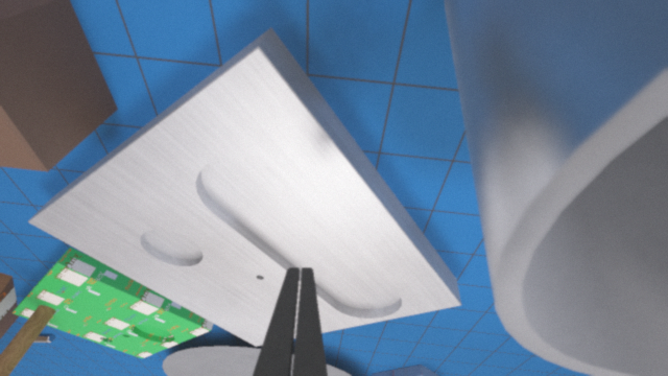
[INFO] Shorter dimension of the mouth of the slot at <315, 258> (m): 0.049 m
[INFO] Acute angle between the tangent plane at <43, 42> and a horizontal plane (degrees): 90°
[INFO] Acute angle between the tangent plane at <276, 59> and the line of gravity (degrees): 1°
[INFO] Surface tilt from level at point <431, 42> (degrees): 0°
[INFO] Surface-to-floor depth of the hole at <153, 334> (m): 0.005 m
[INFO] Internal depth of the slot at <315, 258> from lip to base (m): 0.007 m
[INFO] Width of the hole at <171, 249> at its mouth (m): 0.037 m
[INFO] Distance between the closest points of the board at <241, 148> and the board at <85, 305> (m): 0.027 m
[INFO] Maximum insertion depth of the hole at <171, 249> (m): 0.005 m
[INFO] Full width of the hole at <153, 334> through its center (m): 0.040 m
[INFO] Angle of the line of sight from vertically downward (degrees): 44°
